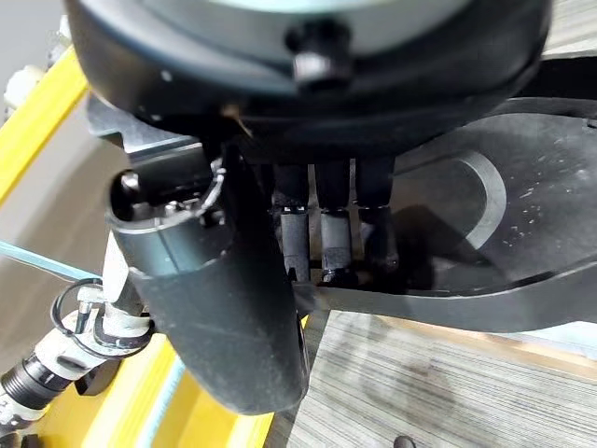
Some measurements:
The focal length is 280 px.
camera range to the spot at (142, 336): 29.9 cm
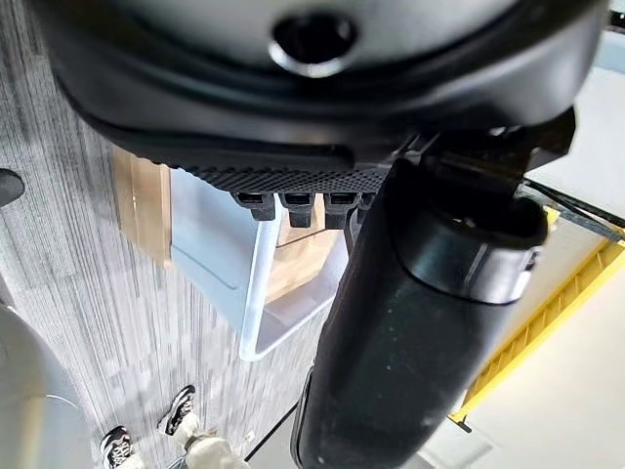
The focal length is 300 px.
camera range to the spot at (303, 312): 72.3 cm
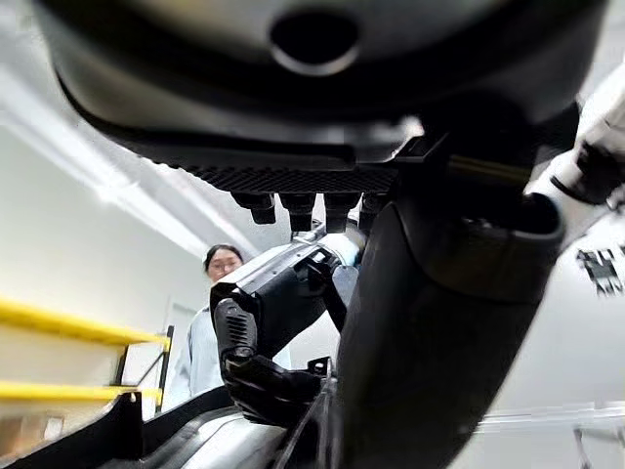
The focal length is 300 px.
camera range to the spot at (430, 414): 7.9 cm
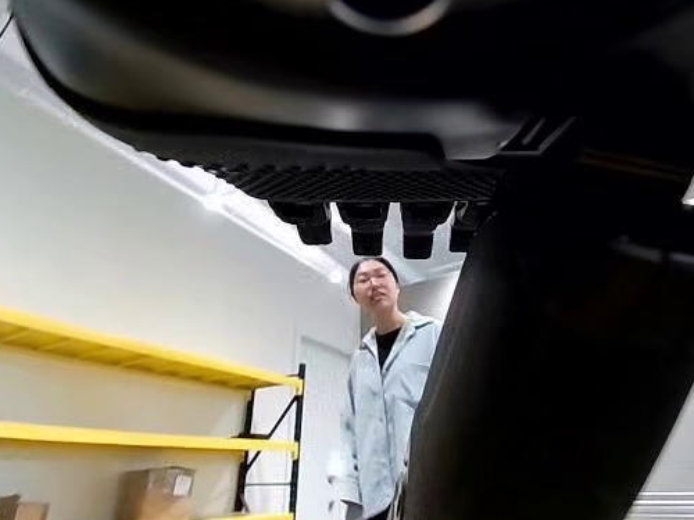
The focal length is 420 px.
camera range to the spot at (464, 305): 7.1 cm
